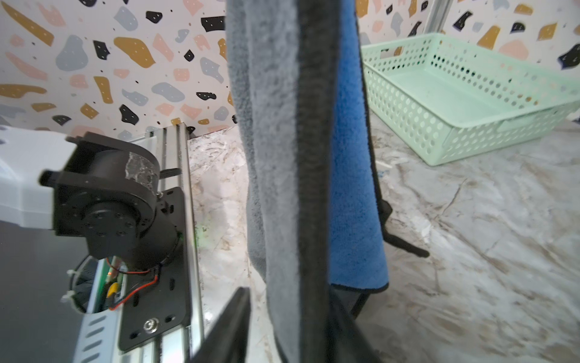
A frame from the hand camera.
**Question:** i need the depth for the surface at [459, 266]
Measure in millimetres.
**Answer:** The surface at [459, 266] has a depth from the camera of 235 mm.

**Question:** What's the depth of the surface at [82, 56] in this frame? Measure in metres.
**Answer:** From the viewpoint of this photo, the surface at [82, 56] is 0.36 m away.

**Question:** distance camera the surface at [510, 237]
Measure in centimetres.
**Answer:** From where the picture was taken, the surface at [510, 237] is about 25 cm away.

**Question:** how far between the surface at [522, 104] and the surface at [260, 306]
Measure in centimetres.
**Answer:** The surface at [260, 306] lies at a distance from the surface at [522, 104] of about 58 cm.

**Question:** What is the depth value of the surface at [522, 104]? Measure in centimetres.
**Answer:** Relative to the camera, the surface at [522, 104] sits at a depth of 39 cm.

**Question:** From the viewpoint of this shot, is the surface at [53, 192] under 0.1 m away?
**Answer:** No.

